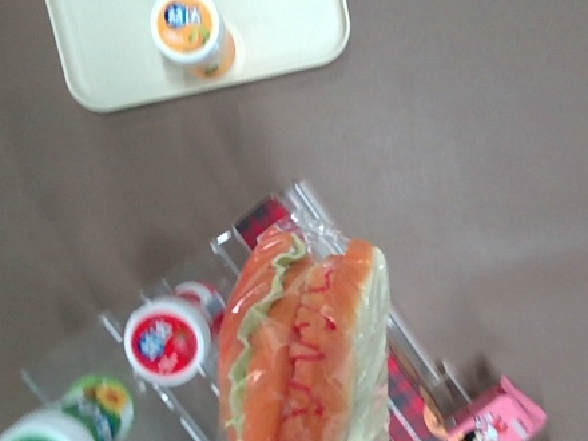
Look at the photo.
[request] What is the distance between the camera and the sandwich at x=305, y=365 (inches)?
[reply] 5.6 in
[request] Between the surface at x=425, y=146 and the surface at x=503, y=66, how far is it (inches)?
[reply] 4.1 in
[request] Depth reading at the surface at x=425, y=146 (inches)?
[reply] 19.3 in
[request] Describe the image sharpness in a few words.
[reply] Soft and somewhat blurry
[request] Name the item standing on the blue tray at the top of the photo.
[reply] The tray is cream-beige, not blue, and a white-lidded container with an orange label is on it.
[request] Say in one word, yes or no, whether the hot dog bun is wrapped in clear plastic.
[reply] Yes
